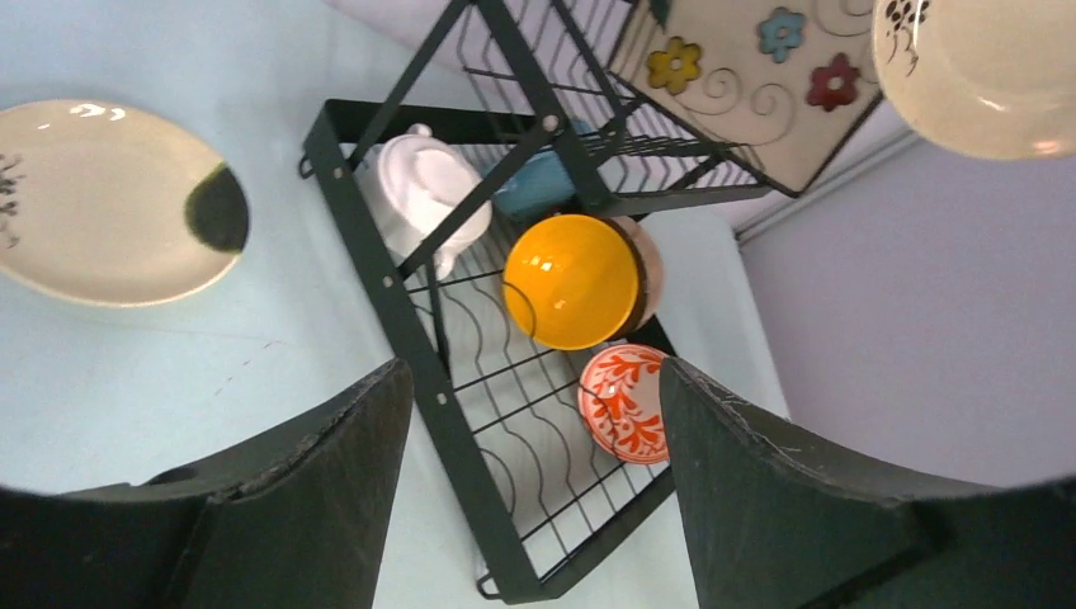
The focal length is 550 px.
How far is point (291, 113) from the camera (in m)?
0.480
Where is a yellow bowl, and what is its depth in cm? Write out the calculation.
Location: (570, 267)
Edges: (523, 330), (619, 234)
Apparent size = √((619 − 523)² + (330 − 234)²) = 136 px
Real size ≈ 12.7 cm
Distance from the camera = focal length × real size ÷ apparent size = 550 × 12.7 ÷ 136 = 51.4 cm
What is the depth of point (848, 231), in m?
0.891
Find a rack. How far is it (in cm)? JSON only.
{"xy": [555, 500], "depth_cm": 45.5}
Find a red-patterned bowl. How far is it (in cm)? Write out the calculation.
Location: (618, 381)
Edges: (621, 344), (623, 459)
Apparent size = √((623 − 621)² + (459 − 344)²) = 115 px
Real size ≈ 10.8 cm
Distance from the camera = focal length × real size ÷ apparent size = 550 × 10.8 ÷ 115 = 51.7 cm
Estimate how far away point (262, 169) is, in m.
0.438
